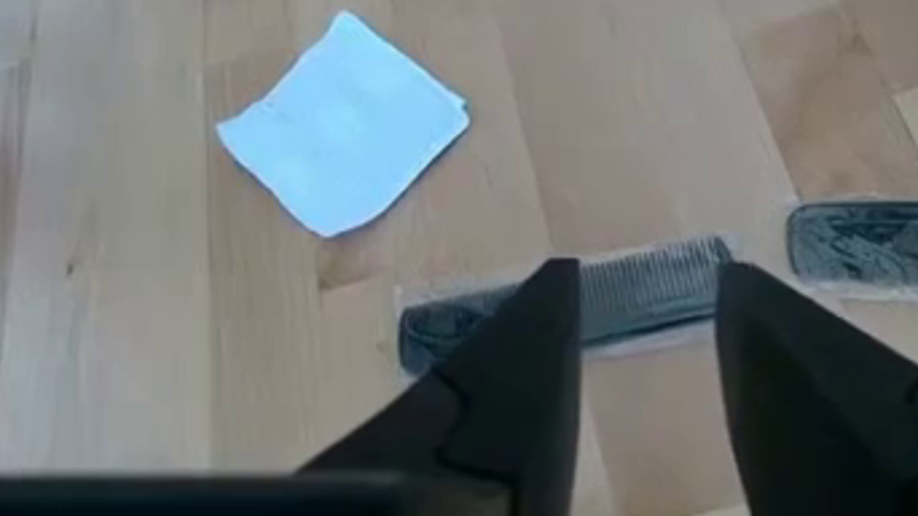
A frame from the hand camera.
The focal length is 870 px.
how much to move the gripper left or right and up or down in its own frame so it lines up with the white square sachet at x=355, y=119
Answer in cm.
Left: 10.7 cm, down: 6.4 cm.
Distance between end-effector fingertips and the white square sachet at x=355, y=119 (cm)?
29.1 cm.
